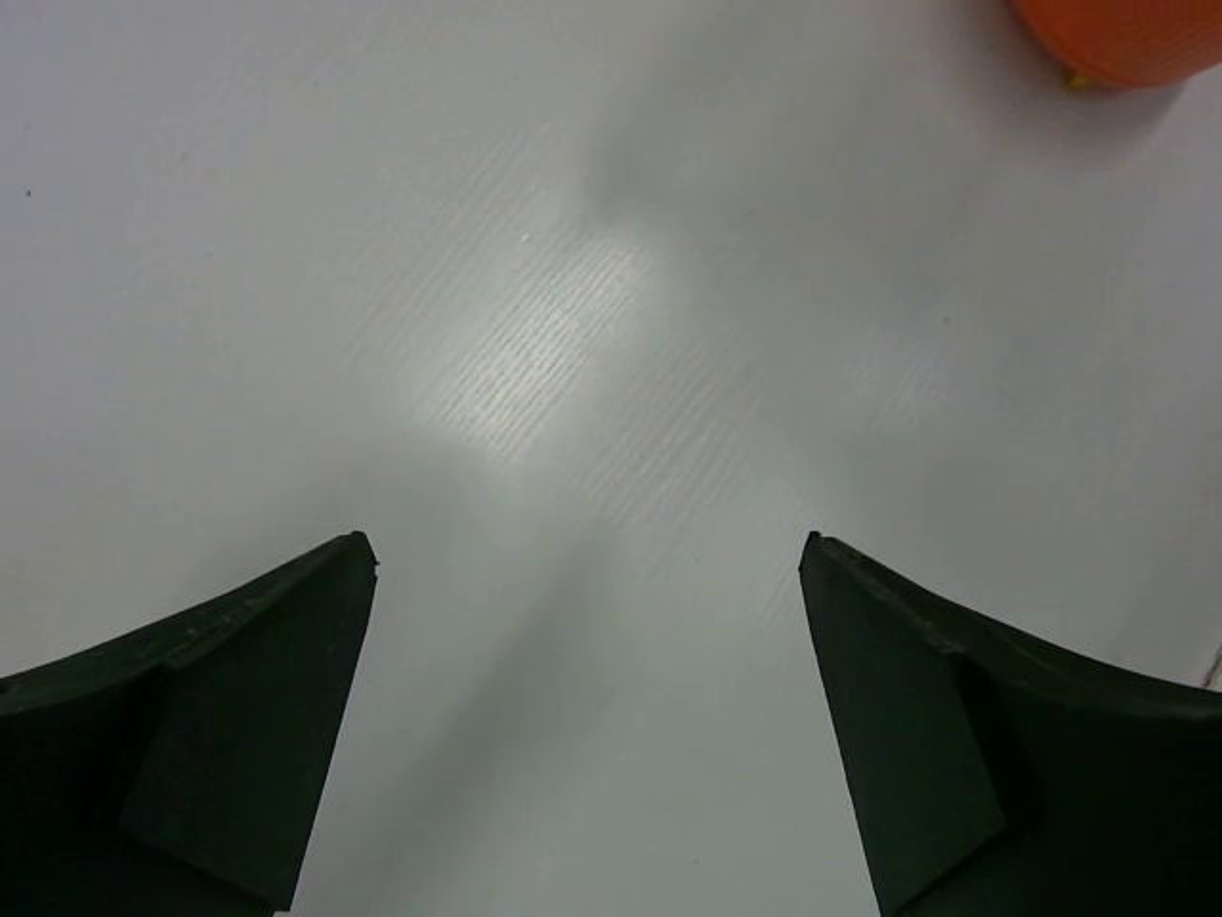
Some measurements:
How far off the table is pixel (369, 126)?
It's 0.0 centimeters up.
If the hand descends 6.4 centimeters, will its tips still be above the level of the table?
yes
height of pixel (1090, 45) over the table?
Its height is 3.1 centimeters.
